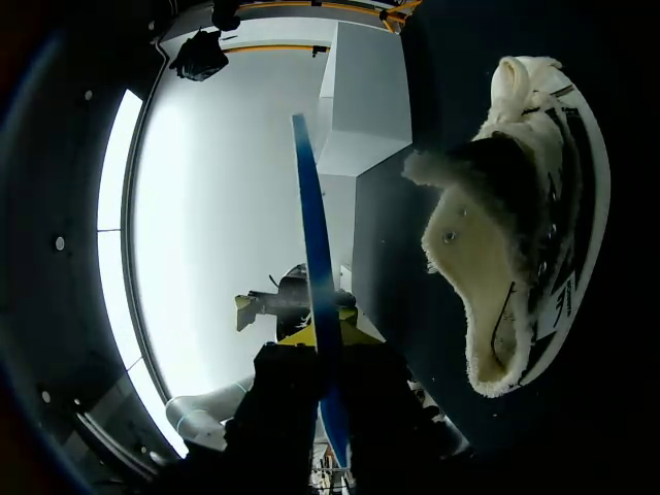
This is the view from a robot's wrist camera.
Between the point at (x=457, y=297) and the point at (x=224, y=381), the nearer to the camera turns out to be the point at (x=457, y=297).
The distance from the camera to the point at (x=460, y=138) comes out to 20.8 centimeters.
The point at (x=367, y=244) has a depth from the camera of 57.1 centimeters.
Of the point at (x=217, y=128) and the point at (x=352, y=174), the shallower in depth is the point at (x=352, y=174).
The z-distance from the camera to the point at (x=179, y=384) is 142.4 centimeters.
